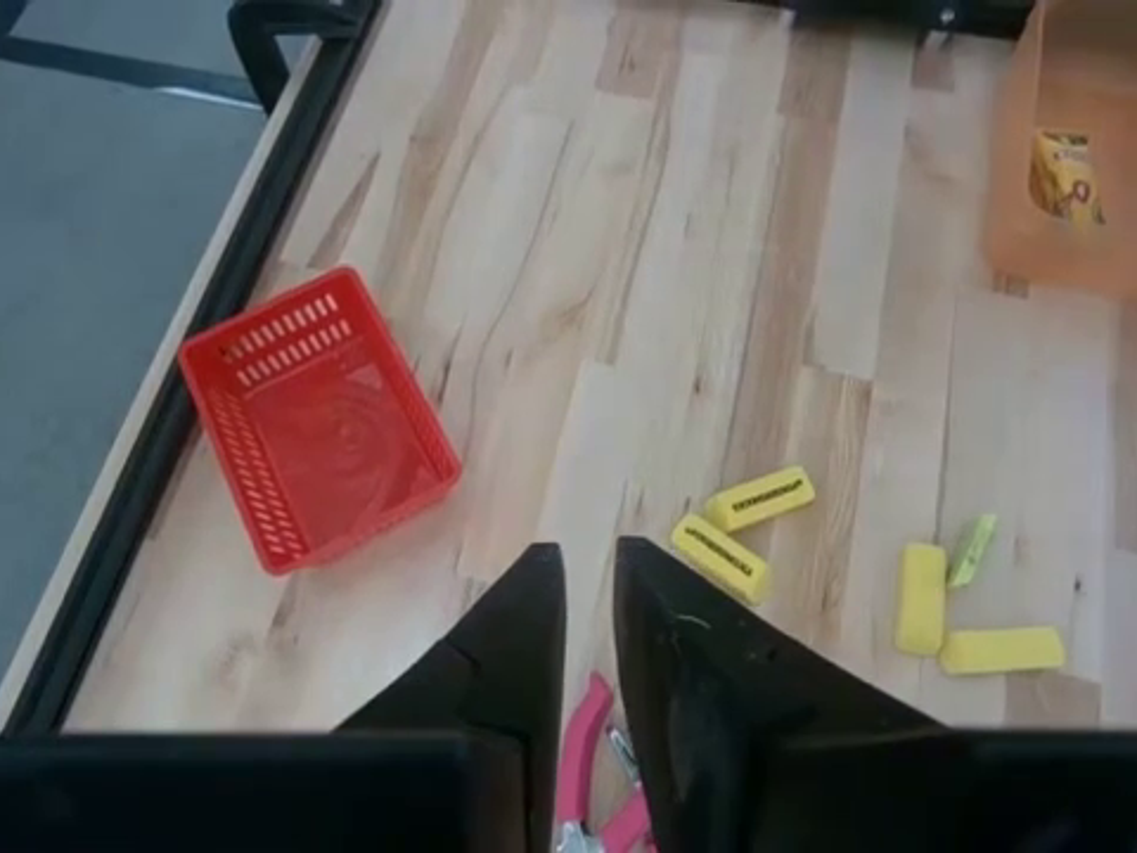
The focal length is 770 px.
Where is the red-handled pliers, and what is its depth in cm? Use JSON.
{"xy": [595, 702], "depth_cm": 41.3}
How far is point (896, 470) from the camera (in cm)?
45.2
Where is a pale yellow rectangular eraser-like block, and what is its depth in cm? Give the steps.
Position in the image: (984, 652)
Opposite edges: (941, 654), (1061, 647)
Size in pixels = √((1061 − 941)² + (654 − 647)²) = 120 px
Physical size ≈ 6.4 cm
Distance = focal length × physical size / size in pixels = 770 × 6.4 / 120 = 41.1 cm
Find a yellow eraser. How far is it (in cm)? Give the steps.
Position in the image: (780, 494)
Opposite edges: (707, 518), (809, 481)
Size in pixels = √((809 − 707)² + (518 − 481)²) = 109 px
Physical size ≈ 6.4 cm
Distance = focal length × physical size / size in pixels = 770 × 6.4 / 109 = 45.2 cm
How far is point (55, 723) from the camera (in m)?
0.428
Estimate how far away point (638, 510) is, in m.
0.456
